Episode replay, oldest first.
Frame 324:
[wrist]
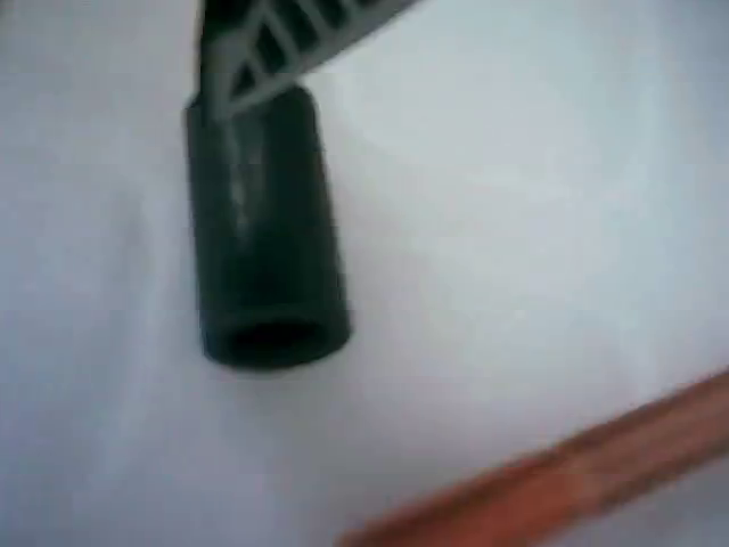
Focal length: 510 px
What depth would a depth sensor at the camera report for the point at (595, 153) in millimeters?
147 mm
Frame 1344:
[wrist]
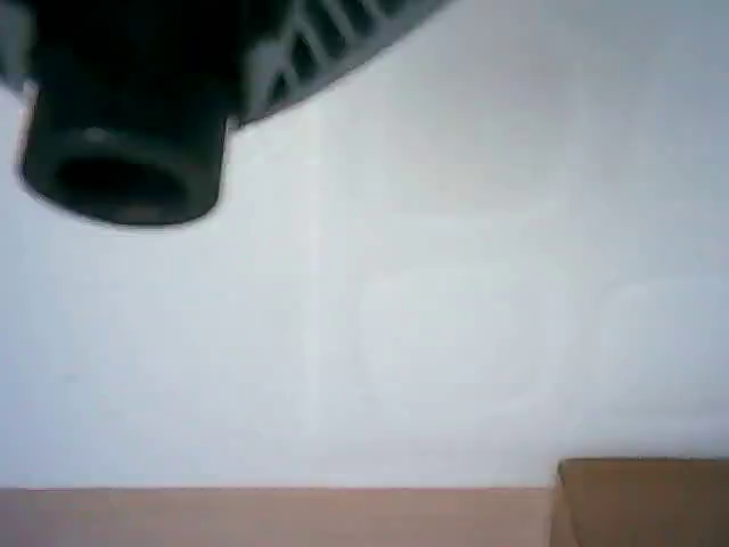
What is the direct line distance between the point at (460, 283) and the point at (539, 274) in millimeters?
53 mm
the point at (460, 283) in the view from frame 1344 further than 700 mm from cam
No
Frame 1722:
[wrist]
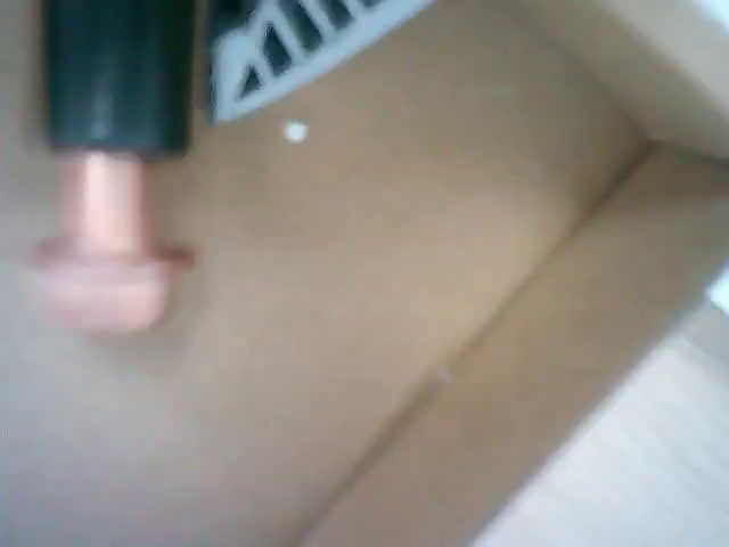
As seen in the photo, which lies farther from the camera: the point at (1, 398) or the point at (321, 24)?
The point at (1, 398)
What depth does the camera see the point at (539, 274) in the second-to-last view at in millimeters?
349 mm
